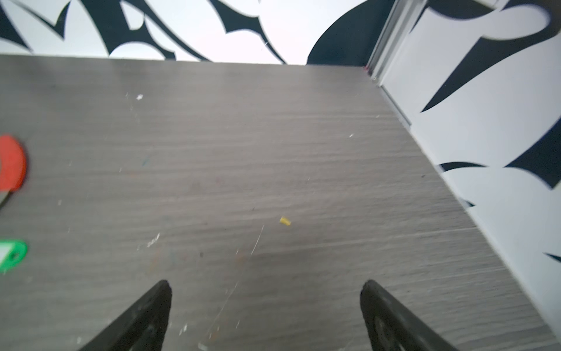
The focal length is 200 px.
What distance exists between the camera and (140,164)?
22.2cm

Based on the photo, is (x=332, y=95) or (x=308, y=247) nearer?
(x=308, y=247)

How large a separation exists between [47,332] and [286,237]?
185 millimetres

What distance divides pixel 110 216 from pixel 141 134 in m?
0.106

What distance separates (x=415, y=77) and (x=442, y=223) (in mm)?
275

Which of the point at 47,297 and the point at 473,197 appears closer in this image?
the point at 47,297

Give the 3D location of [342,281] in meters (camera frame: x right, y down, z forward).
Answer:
(0.065, 0.084, 0.170)

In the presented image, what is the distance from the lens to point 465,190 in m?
0.287

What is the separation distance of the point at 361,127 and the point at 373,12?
23.4 centimetres

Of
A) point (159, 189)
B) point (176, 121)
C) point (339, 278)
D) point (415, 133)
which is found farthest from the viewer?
point (415, 133)

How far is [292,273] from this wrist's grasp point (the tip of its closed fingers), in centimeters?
8.4

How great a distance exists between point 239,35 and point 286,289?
40.2 cm

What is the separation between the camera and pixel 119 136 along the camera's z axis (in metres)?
0.243

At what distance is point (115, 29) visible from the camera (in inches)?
13.46

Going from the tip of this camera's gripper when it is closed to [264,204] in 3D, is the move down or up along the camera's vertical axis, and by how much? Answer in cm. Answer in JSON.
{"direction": "up", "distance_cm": 2.4}

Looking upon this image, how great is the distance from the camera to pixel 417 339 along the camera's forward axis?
61mm

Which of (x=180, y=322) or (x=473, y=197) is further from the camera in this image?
(x=473, y=197)

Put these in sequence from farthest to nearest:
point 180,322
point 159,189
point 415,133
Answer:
point 415,133, point 159,189, point 180,322

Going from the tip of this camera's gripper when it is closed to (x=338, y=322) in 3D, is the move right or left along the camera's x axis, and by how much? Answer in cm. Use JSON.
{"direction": "right", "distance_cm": 5.7}

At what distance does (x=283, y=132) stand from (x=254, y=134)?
41 mm

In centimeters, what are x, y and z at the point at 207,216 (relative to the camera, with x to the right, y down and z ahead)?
(-5.9, 3.6, 19.3)

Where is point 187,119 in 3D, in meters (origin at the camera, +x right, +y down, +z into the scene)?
(-0.110, -0.076, 0.272)

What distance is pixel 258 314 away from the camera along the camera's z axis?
15.1 centimetres

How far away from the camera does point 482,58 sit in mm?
259

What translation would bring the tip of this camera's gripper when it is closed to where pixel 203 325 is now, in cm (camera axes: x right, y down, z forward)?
(-4.6, 5.2, 5.0)

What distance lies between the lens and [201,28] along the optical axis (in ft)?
1.166

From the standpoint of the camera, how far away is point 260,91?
32.6 centimetres
